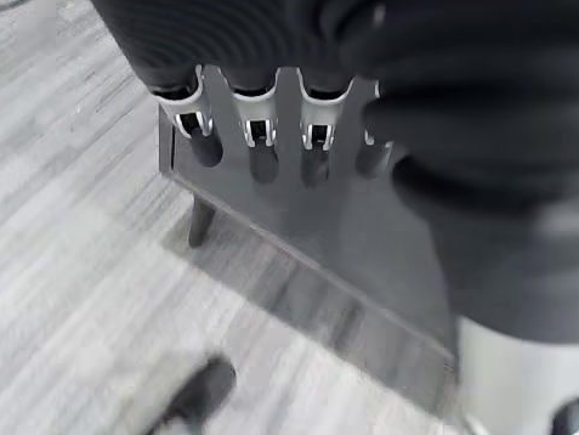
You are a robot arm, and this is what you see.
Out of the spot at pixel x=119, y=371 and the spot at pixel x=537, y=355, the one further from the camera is the spot at pixel x=119, y=371.
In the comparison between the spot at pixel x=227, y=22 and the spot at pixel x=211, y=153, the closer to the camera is the spot at pixel x=227, y=22.
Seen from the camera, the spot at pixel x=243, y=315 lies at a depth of 67 cm.
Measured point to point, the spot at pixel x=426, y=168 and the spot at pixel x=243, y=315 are 64 cm apart.
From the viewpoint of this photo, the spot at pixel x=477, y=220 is 7 cm away.
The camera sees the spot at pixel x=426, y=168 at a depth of 8 cm.
